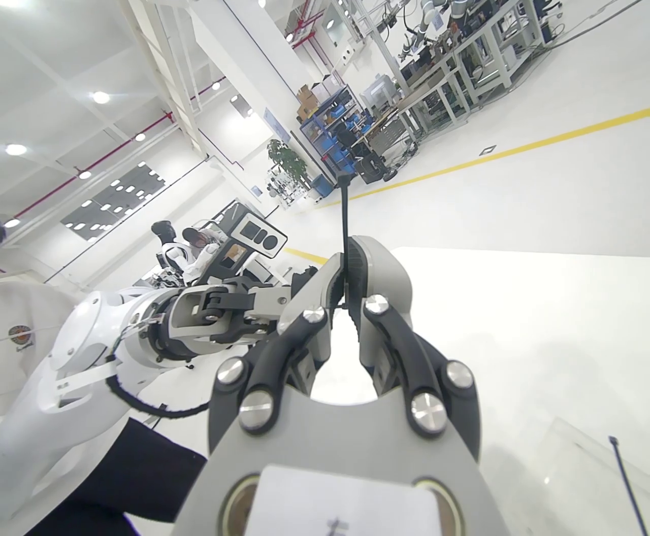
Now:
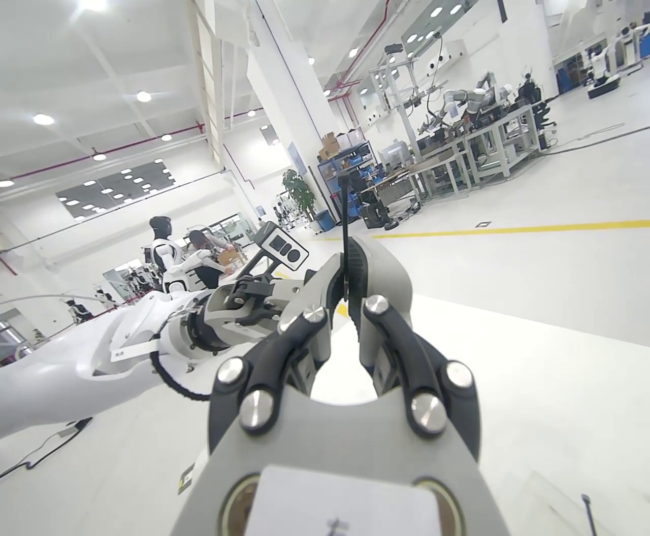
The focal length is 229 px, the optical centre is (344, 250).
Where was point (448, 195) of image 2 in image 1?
[446, 126]
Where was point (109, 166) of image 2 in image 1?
[98, 182]
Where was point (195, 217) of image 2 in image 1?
[196, 213]
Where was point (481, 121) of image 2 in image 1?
[470, 25]
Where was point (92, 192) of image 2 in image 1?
[93, 211]
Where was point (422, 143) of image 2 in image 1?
[407, 71]
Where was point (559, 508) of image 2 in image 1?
[588, 447]
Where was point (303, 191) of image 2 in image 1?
[292, 160]
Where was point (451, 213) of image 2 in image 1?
[452, 147]
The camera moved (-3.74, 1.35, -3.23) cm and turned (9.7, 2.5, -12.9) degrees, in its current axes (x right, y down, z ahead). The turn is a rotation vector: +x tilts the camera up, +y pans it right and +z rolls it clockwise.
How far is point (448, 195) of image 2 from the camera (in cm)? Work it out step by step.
In image 1: (446, 126)
Lens distortion: small
Without the rotation = (446, 126) rotated by (-9.7, -2.5, 12.9) degrees = (447, 196)
Parallax in x = 447 − 448 = -1 px, too small to triangulate
Depth by eye ≈ 385.0 cm
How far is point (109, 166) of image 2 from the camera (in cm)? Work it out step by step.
In image 1: (98, 182)
Lens distortion: small
Without the rotation = (98, 182) rotated by (-9.7, -2.5, 12.9) degrees = (107, 167)
Parallax in x = 107 − 109 = -2 px, too small to triangulate
Depth by eye ≈ 633.2 cm
